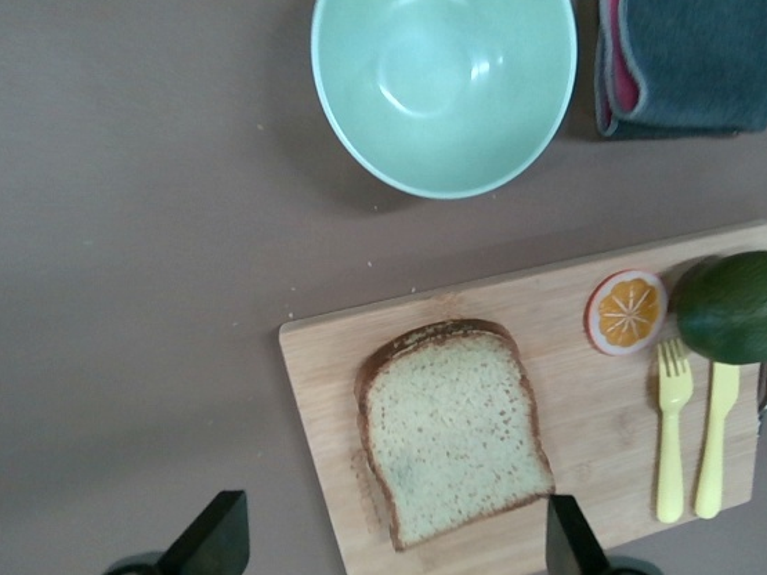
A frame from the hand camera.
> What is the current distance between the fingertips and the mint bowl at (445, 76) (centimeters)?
21.6 cm.
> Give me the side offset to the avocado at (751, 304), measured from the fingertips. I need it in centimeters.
Right 19.0 cm.
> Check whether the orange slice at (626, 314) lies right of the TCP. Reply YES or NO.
YES.
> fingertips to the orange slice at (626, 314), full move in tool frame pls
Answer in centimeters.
Right 13.4 cm; up 3.9 cm; forward 18.4 cm.
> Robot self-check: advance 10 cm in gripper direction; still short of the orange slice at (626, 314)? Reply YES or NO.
YES.
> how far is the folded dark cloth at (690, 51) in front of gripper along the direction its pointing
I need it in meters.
0.150 m.
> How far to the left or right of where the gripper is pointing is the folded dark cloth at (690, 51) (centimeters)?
Right 15.2 cm.
